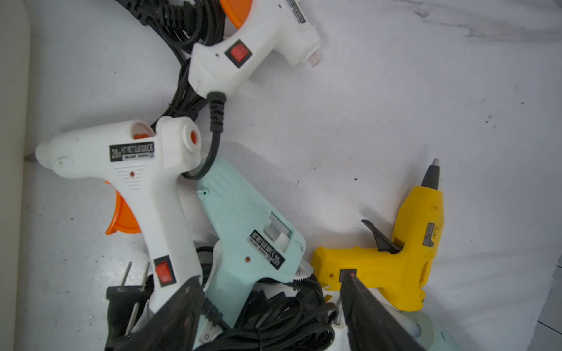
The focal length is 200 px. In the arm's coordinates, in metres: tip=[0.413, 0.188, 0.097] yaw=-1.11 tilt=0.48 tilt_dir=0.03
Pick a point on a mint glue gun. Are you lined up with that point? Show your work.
Mint glue gun: pixel (242, 218)
Going straight down, the gripper lands at: (263, 255)
Offset right in the picture ≈ -0.013 m
Offset up in the picture ≈ 0.022 m
Picture right, in the arm's axes = (cos(yaw), sin(yaw)) = (cos(-1.11), sin(-1.11)) = (0.445, -0.896)
Picture up, in the arm's axes = (-sin(yaw), cos(yaw)) = (0.896, 0.445)
Move = offset right × picture right + offset up × picture up = -0.013 × (0.445, -0.896) + 0.022 × (0.896, 0.445) = (0.014, 0.021) m
Goal = tip + move = (0.413, 0.188) + (0.014, 0.021) = (0.427, 0.209) m
Distance to move = √(0.014² + 0.021²) = 0.025 m
Lined up (within 0.02 m)? 0.025 ≥ 0.02, so no
